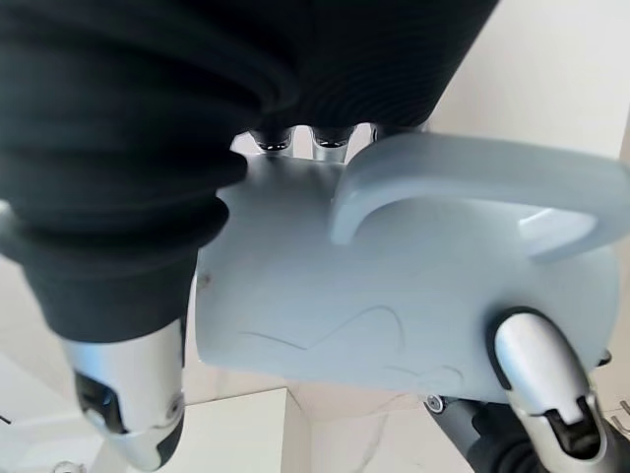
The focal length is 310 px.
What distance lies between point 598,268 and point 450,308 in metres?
0.049

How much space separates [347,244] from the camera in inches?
3.84

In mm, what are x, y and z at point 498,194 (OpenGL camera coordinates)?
(42, 12, -65)

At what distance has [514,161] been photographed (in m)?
0.065

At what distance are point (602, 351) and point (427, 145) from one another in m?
0.104

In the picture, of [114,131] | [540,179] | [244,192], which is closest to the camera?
[114,131]

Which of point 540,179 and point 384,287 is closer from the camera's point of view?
point 540,179

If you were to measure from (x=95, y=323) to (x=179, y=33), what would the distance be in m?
0.054

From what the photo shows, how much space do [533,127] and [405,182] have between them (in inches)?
15.56

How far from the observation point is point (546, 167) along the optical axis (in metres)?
0.064

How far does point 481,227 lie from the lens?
0.097 metres

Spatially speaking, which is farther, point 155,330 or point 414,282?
point 414,282

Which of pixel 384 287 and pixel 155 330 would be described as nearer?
pixel 155 330

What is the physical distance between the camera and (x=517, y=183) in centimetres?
6.4

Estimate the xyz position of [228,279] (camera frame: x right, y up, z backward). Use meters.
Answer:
(-0.022, -0.008, -0.097)

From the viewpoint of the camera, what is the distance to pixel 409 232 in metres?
0.097

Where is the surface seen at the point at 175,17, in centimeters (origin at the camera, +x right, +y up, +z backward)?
(-1.5, 2.9, -3.8)

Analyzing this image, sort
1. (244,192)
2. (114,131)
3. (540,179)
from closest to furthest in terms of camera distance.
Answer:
(114,131)
(540,179)
(244,192)

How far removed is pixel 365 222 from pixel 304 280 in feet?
0.087

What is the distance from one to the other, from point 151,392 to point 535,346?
0.116m

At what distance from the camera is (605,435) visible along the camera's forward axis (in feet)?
0.369

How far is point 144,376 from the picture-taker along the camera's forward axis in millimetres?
73

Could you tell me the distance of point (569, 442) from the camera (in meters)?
0.110
